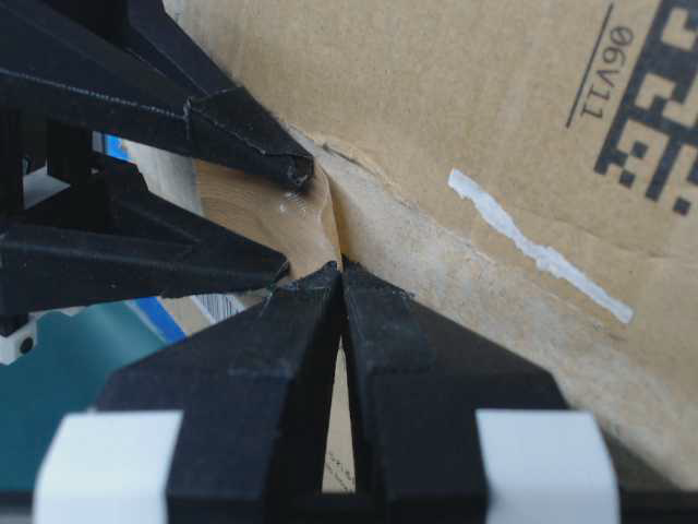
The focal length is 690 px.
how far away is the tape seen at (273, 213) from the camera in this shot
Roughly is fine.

Approx. 178 mm

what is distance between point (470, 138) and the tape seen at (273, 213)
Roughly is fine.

Approx. 65 mm

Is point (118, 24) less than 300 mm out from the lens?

Yep

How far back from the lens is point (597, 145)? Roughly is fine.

Approx. 108 mm

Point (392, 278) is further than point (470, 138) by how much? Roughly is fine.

Approx. 24 mm

